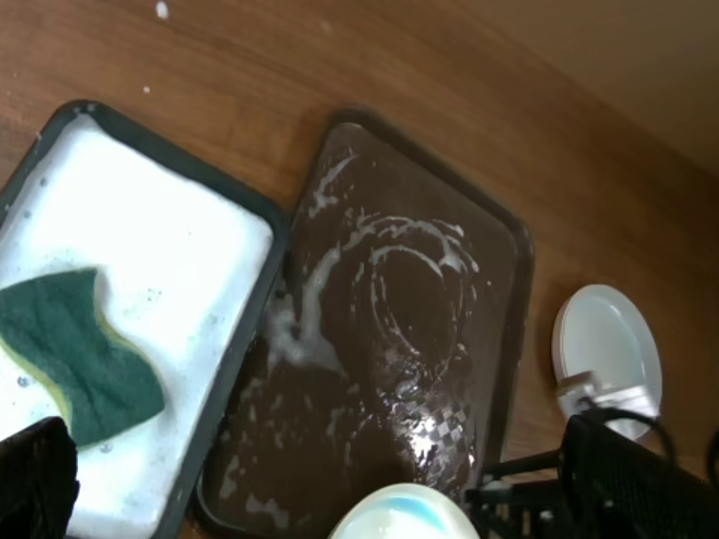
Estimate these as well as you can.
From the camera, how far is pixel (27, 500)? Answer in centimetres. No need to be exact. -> About 8 centimetres.
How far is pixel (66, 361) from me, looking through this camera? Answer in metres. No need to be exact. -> I'd say 0.28 metres.
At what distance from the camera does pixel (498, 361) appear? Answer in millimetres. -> Pixel (498, 361) sits about 527 millimetres away.
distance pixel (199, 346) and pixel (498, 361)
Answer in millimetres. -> Roughly 319 millimetres in a straight line.
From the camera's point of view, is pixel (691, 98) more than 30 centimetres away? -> yep
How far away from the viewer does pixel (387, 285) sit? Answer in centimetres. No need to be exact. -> Somewhere near 47 centimetres.
